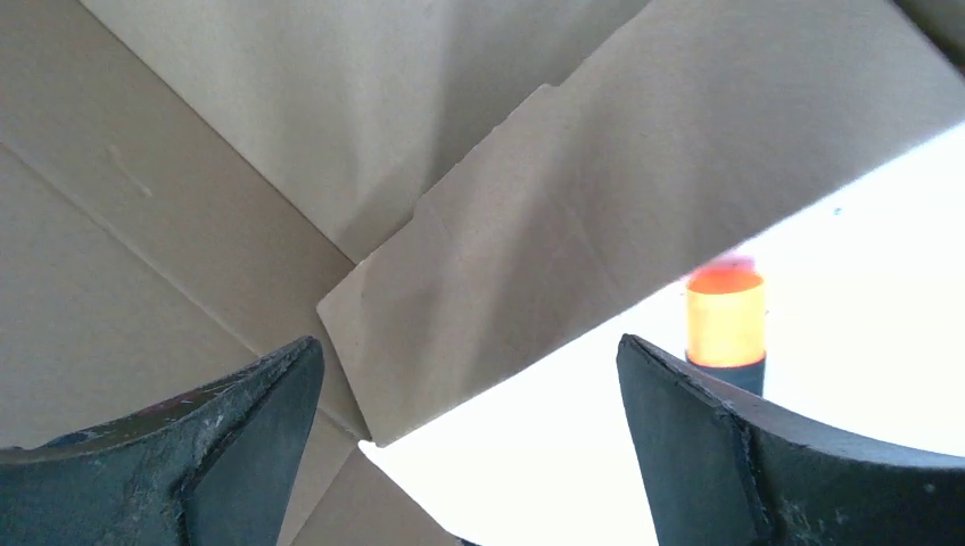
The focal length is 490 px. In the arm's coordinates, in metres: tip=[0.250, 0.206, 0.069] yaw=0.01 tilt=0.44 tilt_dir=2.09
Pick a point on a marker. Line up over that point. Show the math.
Marker: at (725, 284)
Where the gripper would land: (469, 344)
Error right in the picture: about 0.082 m
Error up in the picture: about 0.004 m
Picture right, in the arm's axes = (cos(yaw), sin(yaw)) = (cos(0.01), sin(0.01)) = (1.000, 0.010)
Picture up, in the arm's axes = (-sin(yaw), cos(yaw)) = (-0.010, 1.000)
Move = error right * picture right + error up * picture up = 0.082 * (1.000, 0.010) + 0.004 * (-0.010, 1.000) = (0.082, 0.005) m
Goal = tip + move = (0.250, 0.206) + (0.082, 0.005) = (0.332, 0.211) m
Distance to move = sqrt(0.082^2 + 0.005^2) = 0.082 m
Lined up before moving (within 0.02 m)? 0.082 >= 0.02, so no
